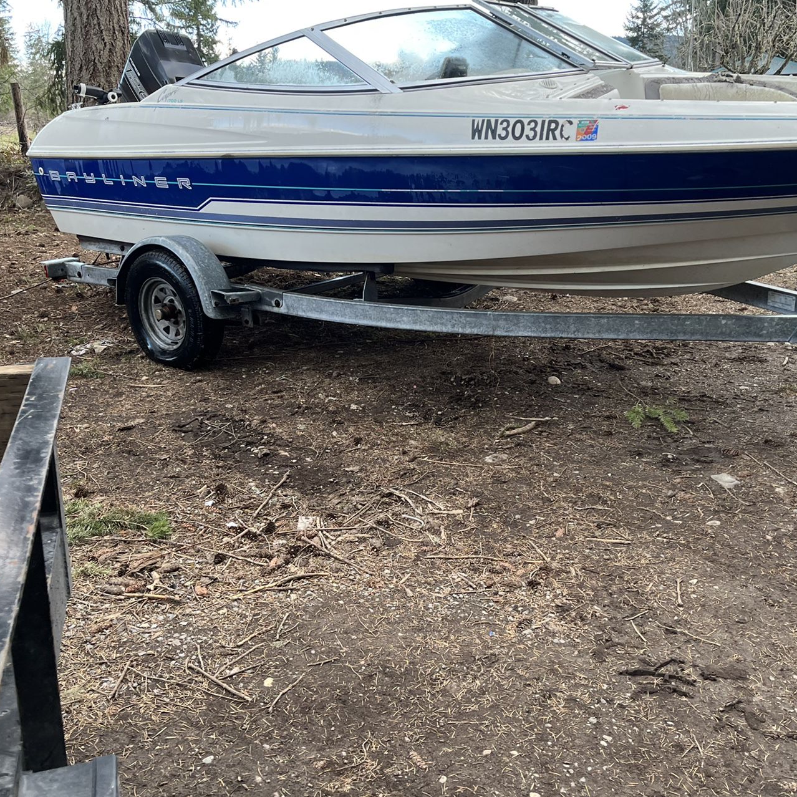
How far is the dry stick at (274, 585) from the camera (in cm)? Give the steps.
Endpoints: (229, 596), (328, 572)
Physical size ≈ 36.6 cm
Apparent size = √((328 - 229)² + (596 - 572)²) = 102 px
Focal length ≈ 880 px
Depth = focal length · physical size / apparent size = 880 · 36.6 / 102 = 315.8 cm
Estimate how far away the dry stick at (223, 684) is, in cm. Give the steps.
Endpoints: (185, 664), (251, 702)
Physical size ≈ 22.4 cm
Apparent size = √((251 - 185)² + (702 - 664)²) = 76 px
Depth = focal length · physical size / apparent size = 880 · 22.4 / 76 = 259.4 cm
